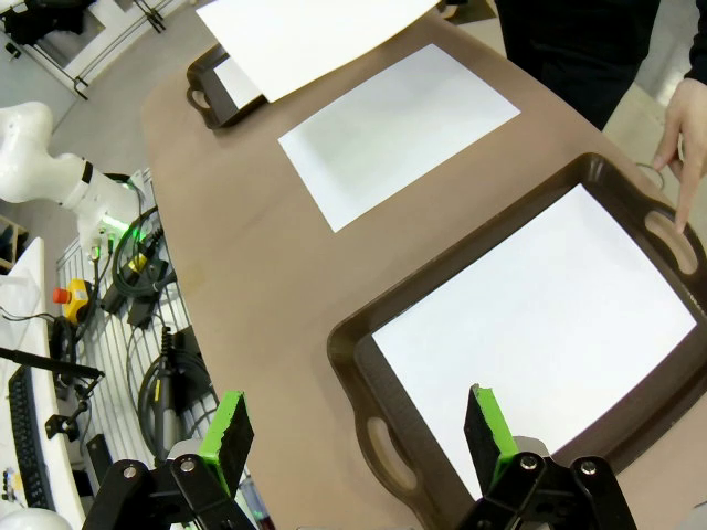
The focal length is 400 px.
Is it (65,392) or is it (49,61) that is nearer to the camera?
(65,392)

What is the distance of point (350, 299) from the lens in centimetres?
46.3

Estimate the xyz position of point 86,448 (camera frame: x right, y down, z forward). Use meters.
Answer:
(-0.609, 0.390, 0.699)

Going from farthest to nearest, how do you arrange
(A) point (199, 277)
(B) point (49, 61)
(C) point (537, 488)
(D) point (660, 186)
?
1. (B) point (49, 61)
2. (D) point (660, 186)
3. (A) point (199, 277)
4. (C) point (537, 488)

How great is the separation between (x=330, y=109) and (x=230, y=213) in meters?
0.222

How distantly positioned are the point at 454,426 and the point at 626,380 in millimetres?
184

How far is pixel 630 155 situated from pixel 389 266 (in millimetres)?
1428

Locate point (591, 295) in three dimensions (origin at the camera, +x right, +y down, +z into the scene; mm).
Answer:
(246, 19, 367)

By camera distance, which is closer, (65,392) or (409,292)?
(409,292)

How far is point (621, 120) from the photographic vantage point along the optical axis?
1342 millimetres

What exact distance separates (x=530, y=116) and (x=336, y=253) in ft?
1.037

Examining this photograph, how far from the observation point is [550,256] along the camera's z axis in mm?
395

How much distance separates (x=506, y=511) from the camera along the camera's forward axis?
0.074 meters

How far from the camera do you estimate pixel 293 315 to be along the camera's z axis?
1.581 feet

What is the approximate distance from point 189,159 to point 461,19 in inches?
71.78

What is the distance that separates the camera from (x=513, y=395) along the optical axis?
1.190 ft

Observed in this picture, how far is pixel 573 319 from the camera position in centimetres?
36.5

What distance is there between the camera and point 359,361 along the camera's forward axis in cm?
42.6

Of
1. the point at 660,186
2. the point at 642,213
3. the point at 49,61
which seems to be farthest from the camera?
the point at 49,61

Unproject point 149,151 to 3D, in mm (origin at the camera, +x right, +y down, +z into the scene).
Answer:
(-426, -259, 725)

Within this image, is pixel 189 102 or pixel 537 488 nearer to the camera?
pixel 537 488

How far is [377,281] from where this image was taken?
18.13 inches

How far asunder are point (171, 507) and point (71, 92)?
16.445 feet
